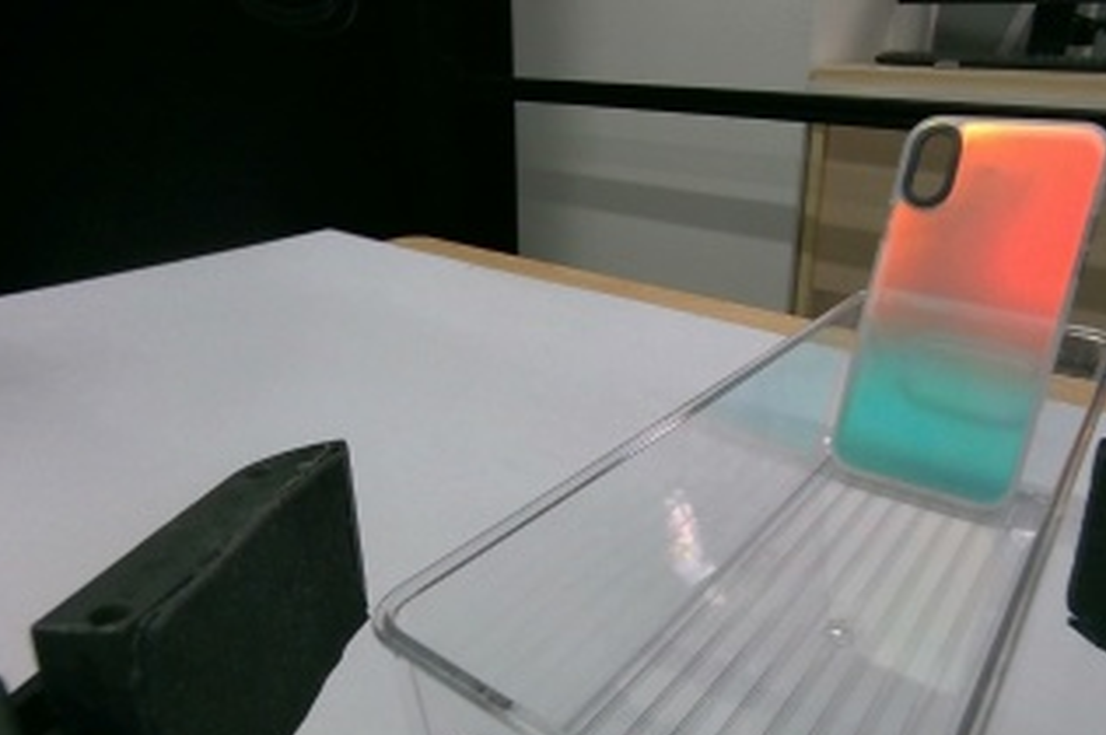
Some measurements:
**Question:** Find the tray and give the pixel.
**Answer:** (x=610, y=509)

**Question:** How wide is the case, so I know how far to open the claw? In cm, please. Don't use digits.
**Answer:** seven centimetres

